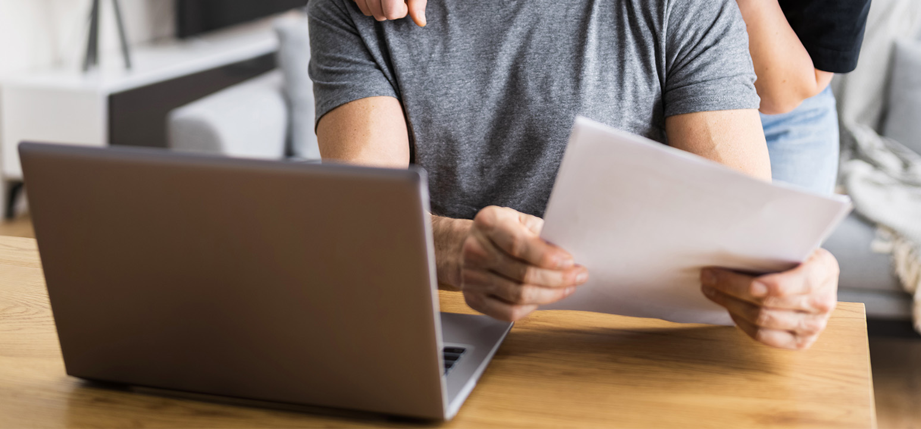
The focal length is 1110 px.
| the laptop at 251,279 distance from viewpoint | 3.2 feet. |
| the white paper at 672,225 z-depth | 3.4 feet. |
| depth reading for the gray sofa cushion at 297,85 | 11.1 feet. |
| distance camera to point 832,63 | 5.8 feet. |
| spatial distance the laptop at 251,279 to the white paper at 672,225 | 1.3 feet. |
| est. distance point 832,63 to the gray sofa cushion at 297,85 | 6.4 feet. |
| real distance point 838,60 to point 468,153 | 2.1 feet. |
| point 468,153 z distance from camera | 5.3 feet. |
